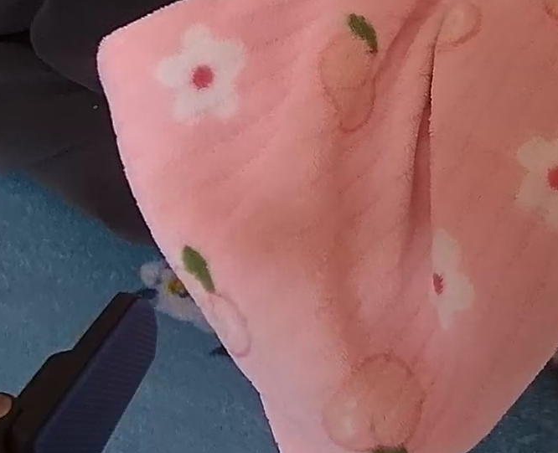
From where the picture was taken, the spot at <375, 270> is about 182 millimeters away.
Measured point to point, the spot at <252, 74> and the spot at <375, 270> are 83 millimeters apart.
Between the spot at <80, 390> and the spot at <23, 275>, the distance is 204 millimeters.
